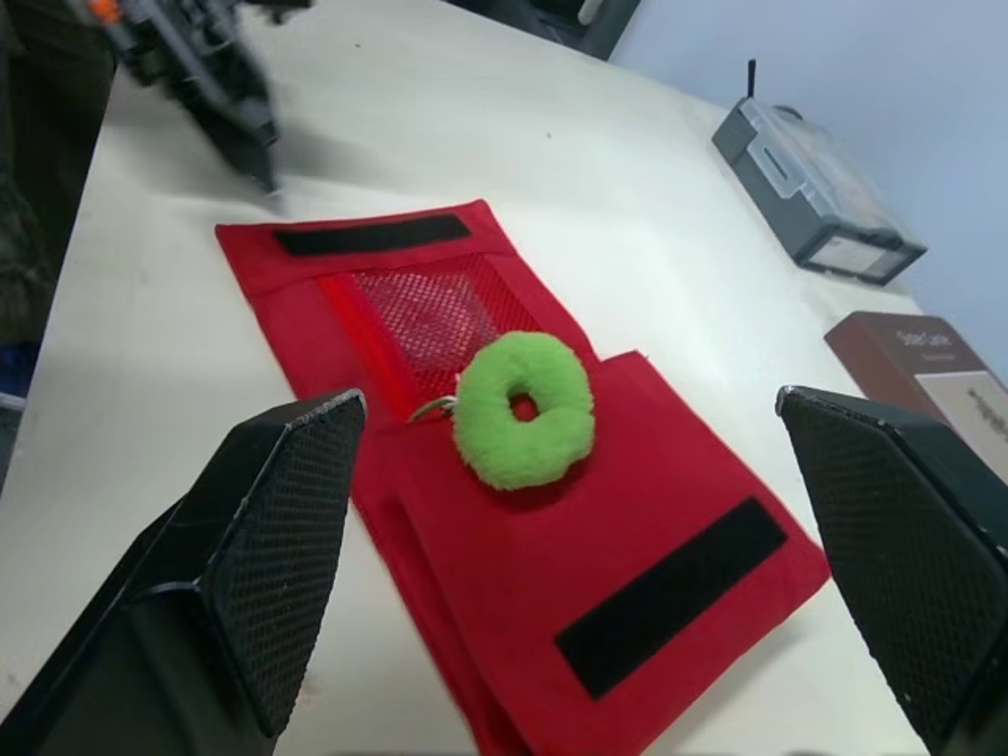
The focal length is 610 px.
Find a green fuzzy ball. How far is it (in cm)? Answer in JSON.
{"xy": [512, 455], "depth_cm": 23.1}
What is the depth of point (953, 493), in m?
0.06
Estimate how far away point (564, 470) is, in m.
0.24
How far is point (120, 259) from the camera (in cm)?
28.8
